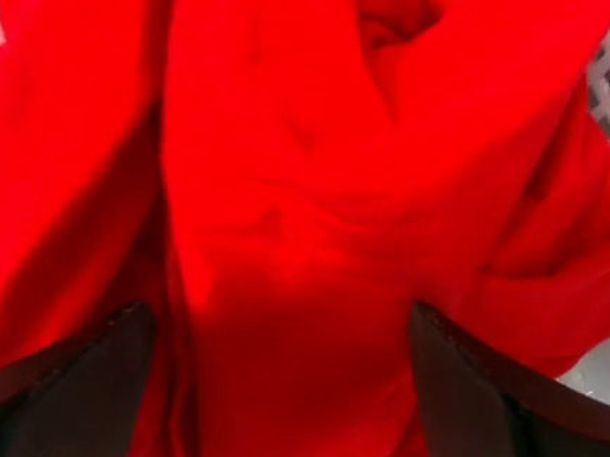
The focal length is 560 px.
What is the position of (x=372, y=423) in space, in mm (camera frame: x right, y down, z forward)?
(19, 54, 152)

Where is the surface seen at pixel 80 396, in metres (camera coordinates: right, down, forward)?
(-0.040, 0.030, 0.098)

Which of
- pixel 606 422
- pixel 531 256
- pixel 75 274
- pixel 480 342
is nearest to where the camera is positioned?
pixel 606 422

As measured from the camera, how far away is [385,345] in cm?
14.4

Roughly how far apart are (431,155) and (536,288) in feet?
0.20

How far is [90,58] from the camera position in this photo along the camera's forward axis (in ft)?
0.45

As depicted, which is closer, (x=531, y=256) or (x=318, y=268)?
(x=318, y=268)

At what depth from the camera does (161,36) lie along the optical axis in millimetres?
141

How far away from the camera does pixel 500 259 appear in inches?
6.37

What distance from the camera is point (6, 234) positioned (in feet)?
0.41

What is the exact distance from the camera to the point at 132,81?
0.446 feet

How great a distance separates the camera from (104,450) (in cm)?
11.0

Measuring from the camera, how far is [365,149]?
132mm

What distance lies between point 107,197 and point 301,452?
0.08 meters

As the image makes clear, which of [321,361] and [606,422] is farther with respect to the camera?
[321,361]

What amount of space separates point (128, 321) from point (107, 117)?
1.92 inches

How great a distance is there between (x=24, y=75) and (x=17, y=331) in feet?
0.20

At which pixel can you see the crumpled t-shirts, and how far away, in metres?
[290, 217], 0.135 metres
